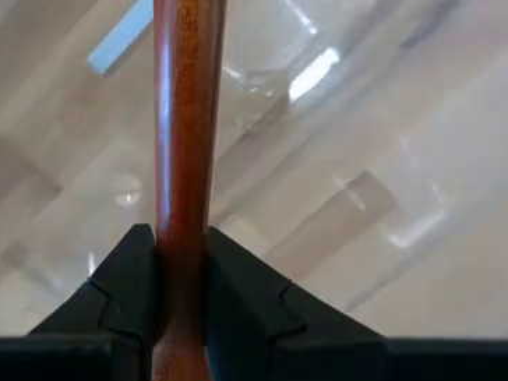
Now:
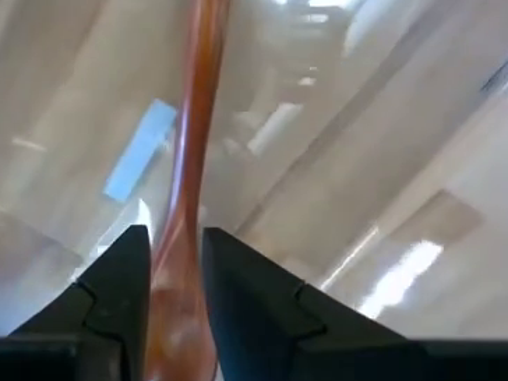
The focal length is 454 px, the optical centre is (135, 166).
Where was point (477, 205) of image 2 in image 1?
[396, 196]
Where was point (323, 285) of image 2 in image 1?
[264, 253]
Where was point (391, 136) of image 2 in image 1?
[333, 123]
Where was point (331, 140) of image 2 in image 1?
[285, 118]
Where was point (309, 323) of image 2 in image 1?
on the gripper
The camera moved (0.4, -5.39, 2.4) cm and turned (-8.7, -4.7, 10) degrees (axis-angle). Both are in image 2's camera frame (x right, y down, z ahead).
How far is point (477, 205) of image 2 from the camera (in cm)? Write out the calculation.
Same point in image 1: (396, 196)
Lens distortion: too large to triangulate
Estimated depth ~ 17.0 cm
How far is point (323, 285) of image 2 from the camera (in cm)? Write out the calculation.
Same point in image 1: (264, 253)
Lens distortion: small
Without the rotation = (264, 253) rotated by (8.7, 4.7, -10) degrees = (311, 158)
Shift in y = 158 - 285 = -127 px
Pixels from centre = 158 - 166 = -8 px
Depth = (focal length * move down - pixels from centre * move ahead) / shift = (454 * (-5.39) - (-8) * 2.4) / (-127) = (-2447.06 - (-19.2)) / (-127) = -2427.86 / (-127) = 19.1 cm
